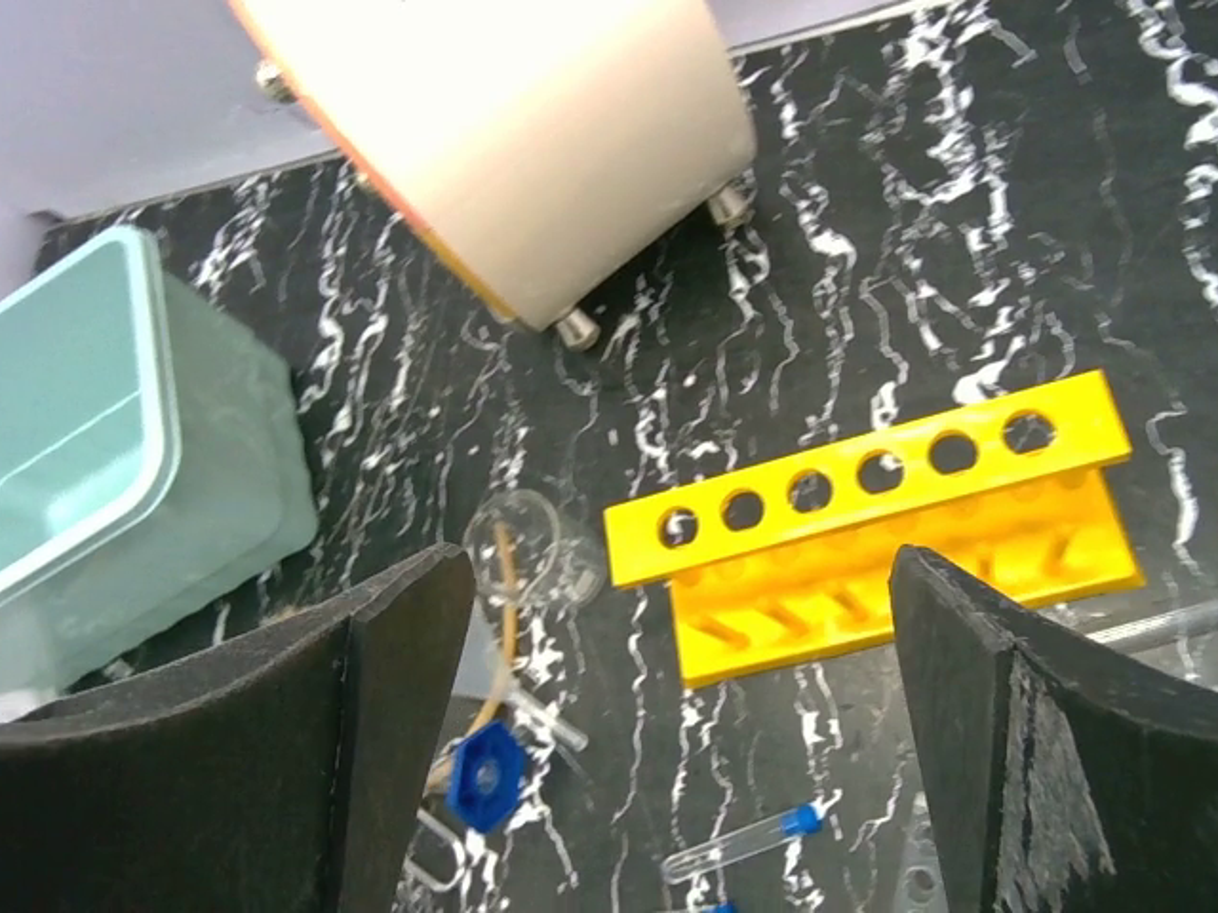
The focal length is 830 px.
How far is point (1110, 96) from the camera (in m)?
0.486
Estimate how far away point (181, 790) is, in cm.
6.8
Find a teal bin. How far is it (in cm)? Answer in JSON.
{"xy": [98, 537], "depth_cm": 43.0}
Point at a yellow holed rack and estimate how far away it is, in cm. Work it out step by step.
Pixel: (781, 600)
Opposite edges: (670, 589), (1102, 481)
Size in the image = √((1102 − 670)² + (589 − 481)²) = 445 px
True size ≈ 22.9 cm
Depth = focal length × true size / size in the image = 830 × 22.9 / 445 = 42.7 cm
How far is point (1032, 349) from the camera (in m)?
0.450
